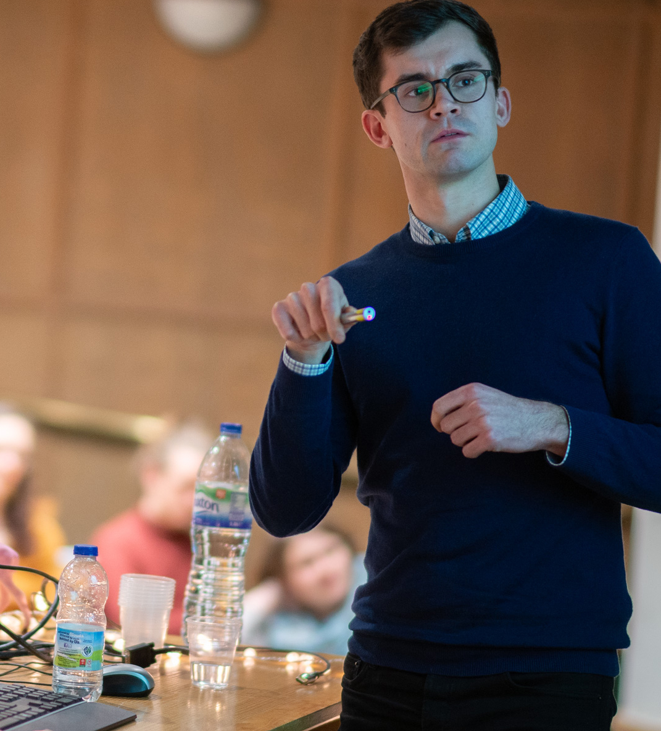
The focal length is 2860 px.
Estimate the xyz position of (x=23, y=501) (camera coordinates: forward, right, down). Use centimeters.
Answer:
(705, -76, 33)

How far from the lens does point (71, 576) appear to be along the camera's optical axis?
384 centimetres

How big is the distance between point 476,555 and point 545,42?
779 cm

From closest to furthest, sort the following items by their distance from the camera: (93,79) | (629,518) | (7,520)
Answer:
(7,520)
(629,518)
(93,79)

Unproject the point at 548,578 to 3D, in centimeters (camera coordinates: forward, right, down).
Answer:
(331, 25, 25)

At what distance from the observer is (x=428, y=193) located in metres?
3.63

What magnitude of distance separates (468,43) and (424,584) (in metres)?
0.74

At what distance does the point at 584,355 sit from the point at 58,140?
28.1ft

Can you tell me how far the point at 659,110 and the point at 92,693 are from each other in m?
7.52

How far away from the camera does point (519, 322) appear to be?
3.45 metres

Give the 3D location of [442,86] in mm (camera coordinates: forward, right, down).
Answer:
(3614, 141, -354)

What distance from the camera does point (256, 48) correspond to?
453 inches

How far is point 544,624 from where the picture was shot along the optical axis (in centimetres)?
327

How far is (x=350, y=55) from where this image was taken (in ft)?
37.2

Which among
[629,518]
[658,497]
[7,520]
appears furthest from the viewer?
[629,518]

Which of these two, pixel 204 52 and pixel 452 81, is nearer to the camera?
pixel 452 81

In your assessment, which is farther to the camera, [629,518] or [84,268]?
[84,268]

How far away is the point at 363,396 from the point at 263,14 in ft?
26.2

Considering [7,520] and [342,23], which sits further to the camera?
[342,23]

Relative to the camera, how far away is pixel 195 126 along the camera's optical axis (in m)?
11.6

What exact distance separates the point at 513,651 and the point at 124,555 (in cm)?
479

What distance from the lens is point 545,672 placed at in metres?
3.25

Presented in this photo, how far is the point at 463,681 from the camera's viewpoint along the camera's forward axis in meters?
3.27
